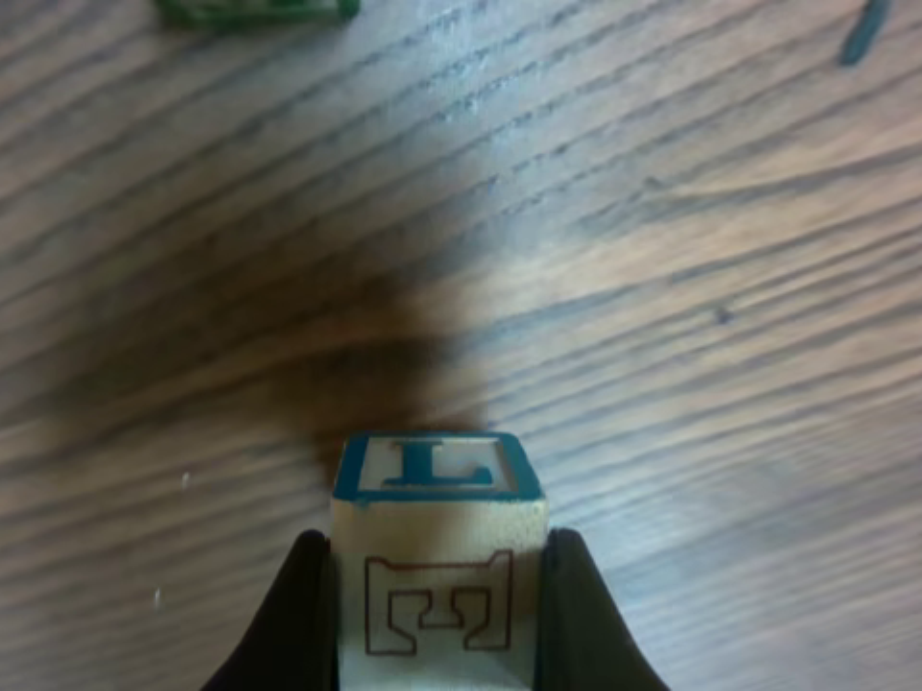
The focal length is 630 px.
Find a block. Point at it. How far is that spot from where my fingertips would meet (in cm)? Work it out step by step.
Where the fingertips would meet: pixel (422, 567), depth ≈ 9.5 cm
Block: pixel (440, 519), depth ≈ 8.2 cm
Forward = object depth - fingertip depth = 8.2 - 9.5 = -1.3 cm
Right of the fingertips ≈ 0.3 cm
Down from the fingertips ≈ -1.1 cm
Distance = √(forward² + right² + down²) = √((-1.3)² + 0.3² + (-1.1)²) = 1.7 cm
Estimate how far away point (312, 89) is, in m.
0.106
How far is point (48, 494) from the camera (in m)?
0.120
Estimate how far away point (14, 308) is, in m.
0.111
